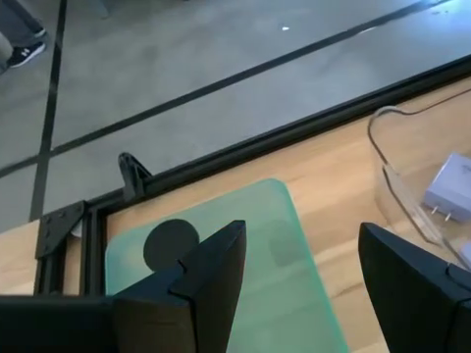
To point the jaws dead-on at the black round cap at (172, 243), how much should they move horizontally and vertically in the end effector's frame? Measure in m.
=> 0.091 m to the left, 0.080 m down
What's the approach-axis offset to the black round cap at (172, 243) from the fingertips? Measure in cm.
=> ~12.6 cm
